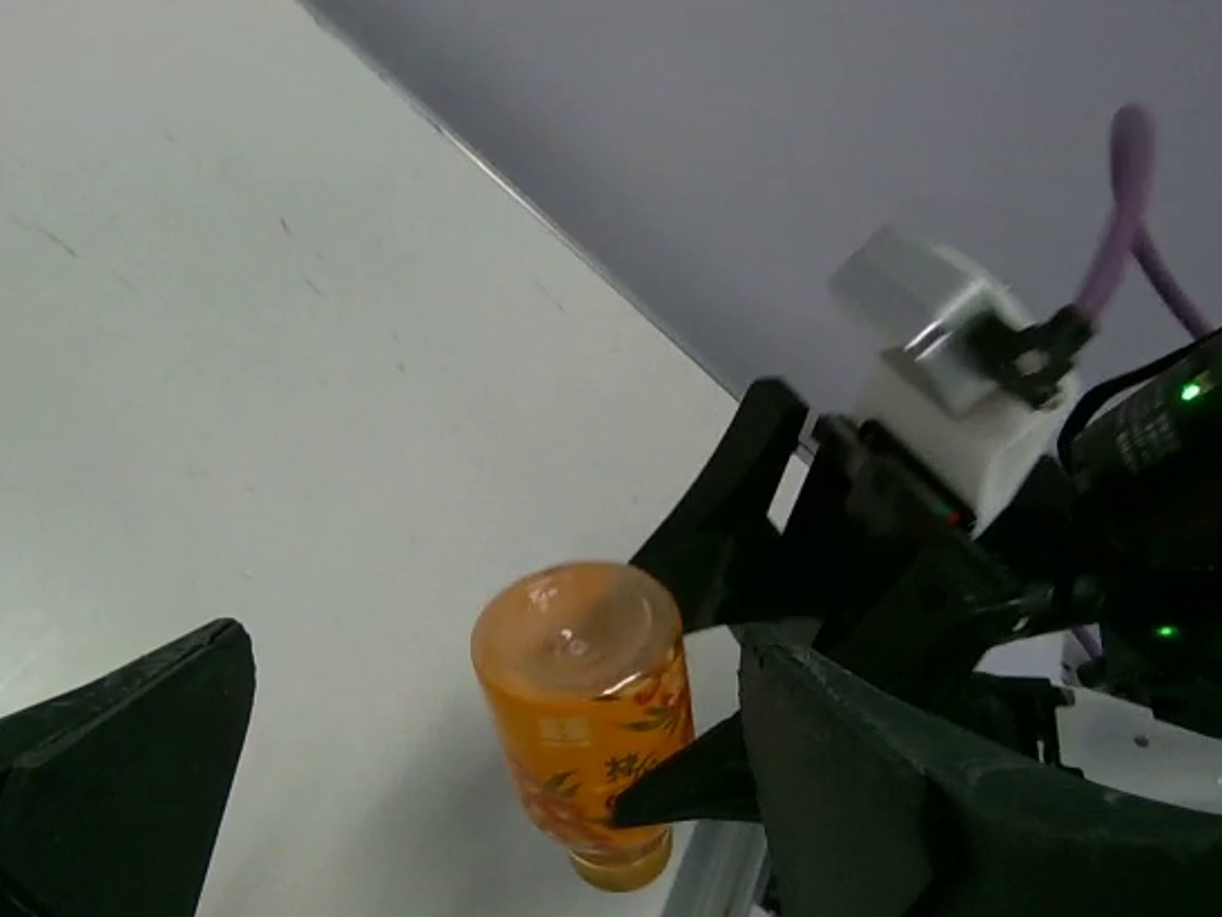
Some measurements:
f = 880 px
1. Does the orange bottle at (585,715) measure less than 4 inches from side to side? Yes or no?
Yes.
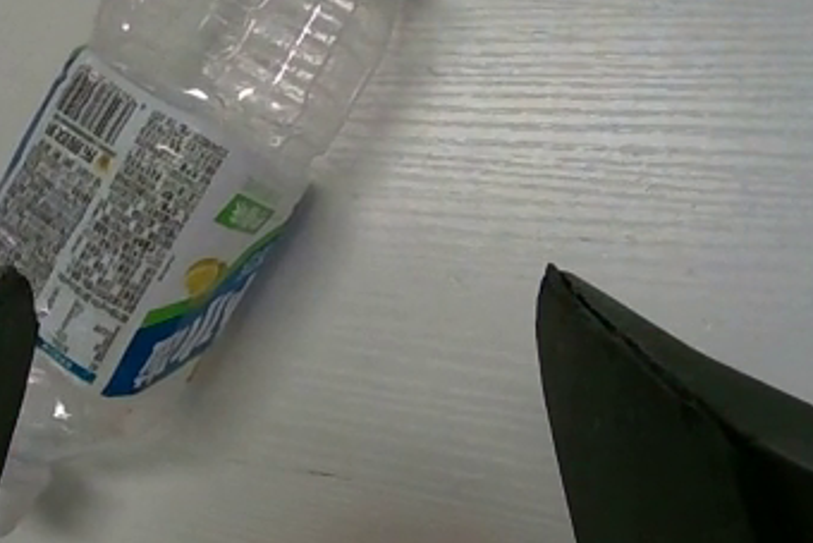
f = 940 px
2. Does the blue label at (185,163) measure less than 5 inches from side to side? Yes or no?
Yes.
